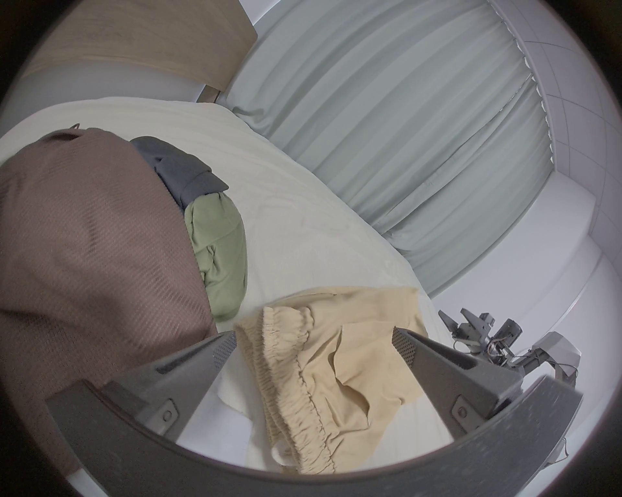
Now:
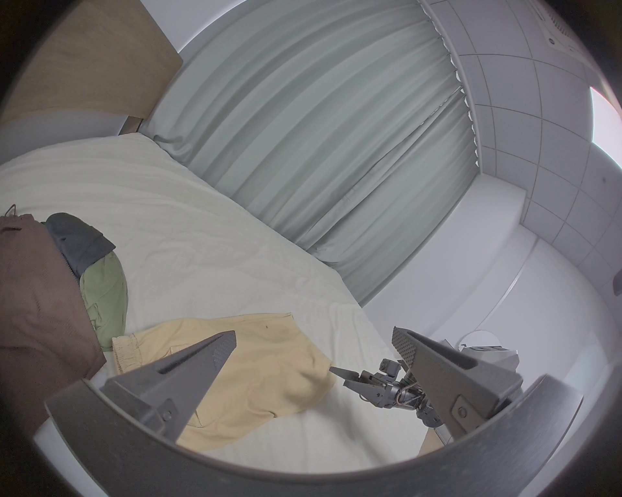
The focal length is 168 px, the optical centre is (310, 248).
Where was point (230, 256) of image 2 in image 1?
[331, 225]
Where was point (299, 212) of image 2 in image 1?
[379, 193]
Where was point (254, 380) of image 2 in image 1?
[388, 359]
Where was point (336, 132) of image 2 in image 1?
[421, 111]
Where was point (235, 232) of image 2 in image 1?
[327, 204]
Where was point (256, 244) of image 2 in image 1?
[345, 219]
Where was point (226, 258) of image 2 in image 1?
[329, 227]
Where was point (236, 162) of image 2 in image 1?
[319, 136]
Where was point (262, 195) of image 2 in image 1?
[344, 173]
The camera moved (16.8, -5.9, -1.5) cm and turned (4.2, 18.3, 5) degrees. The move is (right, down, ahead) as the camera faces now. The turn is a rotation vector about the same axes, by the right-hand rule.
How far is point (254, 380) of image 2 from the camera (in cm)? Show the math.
Same point in image 1: (388, 359)
Lens distortion: too large to triangulate
Depth by eye ≈ 25.1 cm
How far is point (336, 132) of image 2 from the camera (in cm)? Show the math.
Same point in image 1: (421, 111)
Lens distortion: too large to triangulate
Depth by eye ≈ 100.7 cm
